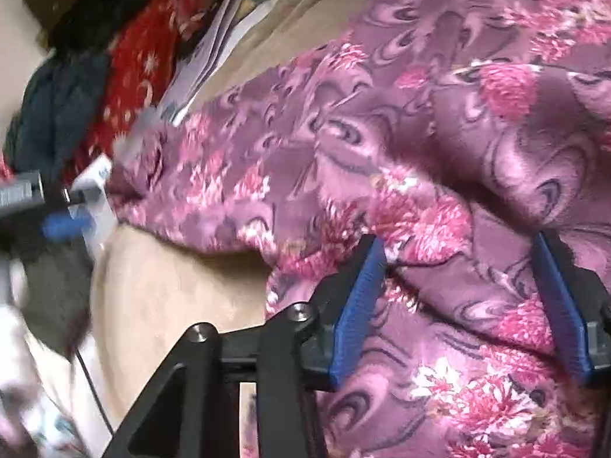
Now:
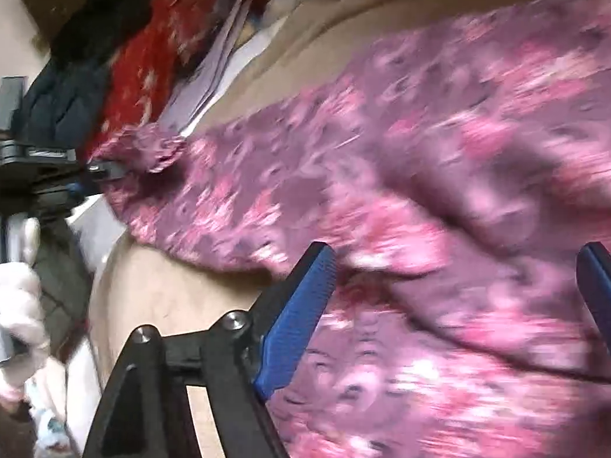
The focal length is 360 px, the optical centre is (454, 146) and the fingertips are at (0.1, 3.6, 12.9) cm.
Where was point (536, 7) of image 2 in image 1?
out of view
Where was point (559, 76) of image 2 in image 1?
[590, 19]
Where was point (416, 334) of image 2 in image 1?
[434, 327]
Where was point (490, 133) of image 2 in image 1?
[516, 83]
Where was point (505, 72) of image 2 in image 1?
[527, 16]
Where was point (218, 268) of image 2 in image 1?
[203, 250]
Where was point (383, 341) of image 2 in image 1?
[392, 335]
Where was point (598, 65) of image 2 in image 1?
out of view
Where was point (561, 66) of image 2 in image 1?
[590, 9]
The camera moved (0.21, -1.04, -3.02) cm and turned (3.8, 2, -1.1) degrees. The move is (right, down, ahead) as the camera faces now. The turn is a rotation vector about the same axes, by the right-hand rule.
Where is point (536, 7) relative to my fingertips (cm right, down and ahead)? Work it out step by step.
Same point in image 1: out of view, so can't triangulate
Depth by eye ≈ 23.1 cm
Right of the camera ≈ 5.6 cm
Down from the camera ≈ -9.6 cm
Offset = (right, down, depth) - fingertips = (5.6, -9.6, 23.1) - (0.1, 3.6, 12.9) = (5.5, -13.2, 10.2) cm
Between the fingers? no
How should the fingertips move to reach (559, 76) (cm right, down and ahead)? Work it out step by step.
Same point in image 1: (590, 19)
Lens distortion: too large to triangulate
Depth by eye ≈ 19.3 cm
Right of the camera ≈ 5.9 cm
Down from the camera ≈ -3.9 cm
Offset = (right, down, depth) - fingertips = (5.9, -3.9, 19.3) - (0.1, 3.6, 12.9) = (5.8, -7.5, 6.4) cm
Between the fingers? no
